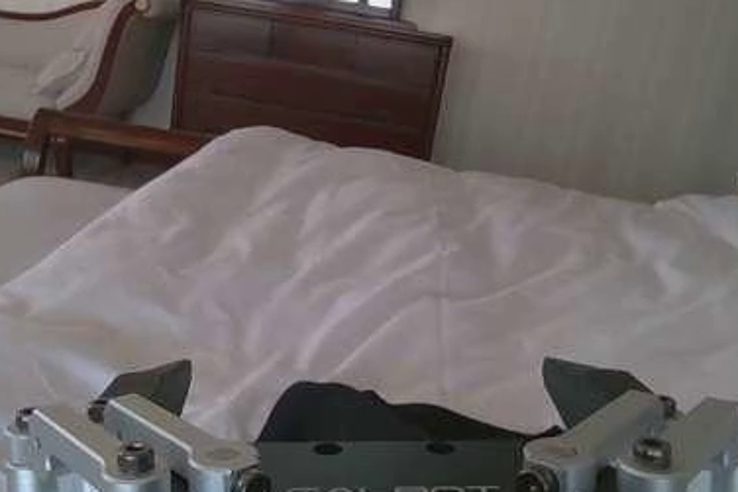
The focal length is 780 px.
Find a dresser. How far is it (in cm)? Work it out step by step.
Position in the image: (326, 75)
Endpoints: (177, 60), (440, 90)
Span in pixels = √((440 - 177)² + (90 - 60)²) = 265 px
Physical span ≈ 111.6 cm
Depth = focal length · physical span / span in pixels = 780 · 111.6 / 265 = 328.5 cm
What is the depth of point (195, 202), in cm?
116.7
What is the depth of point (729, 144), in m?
3.619
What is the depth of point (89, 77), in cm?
309.0
